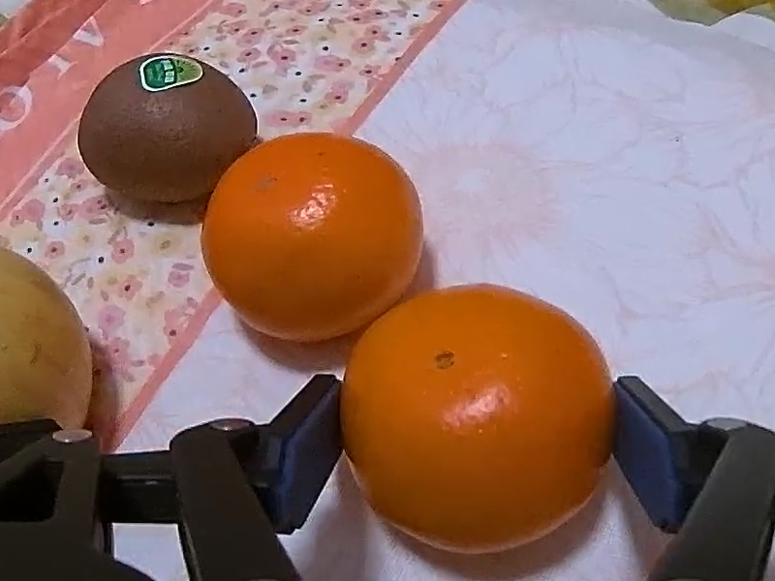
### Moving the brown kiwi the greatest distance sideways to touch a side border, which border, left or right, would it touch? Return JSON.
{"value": "right"}

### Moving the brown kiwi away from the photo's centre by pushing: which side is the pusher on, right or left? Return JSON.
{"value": "right"}

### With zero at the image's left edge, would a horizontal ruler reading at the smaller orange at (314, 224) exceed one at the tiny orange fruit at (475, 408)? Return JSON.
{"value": "no"}

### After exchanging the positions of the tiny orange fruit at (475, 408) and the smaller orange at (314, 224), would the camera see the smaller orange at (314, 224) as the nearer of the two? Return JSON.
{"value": "yes"}

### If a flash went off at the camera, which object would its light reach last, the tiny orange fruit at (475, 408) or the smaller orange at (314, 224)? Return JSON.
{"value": "the smaller orange"}

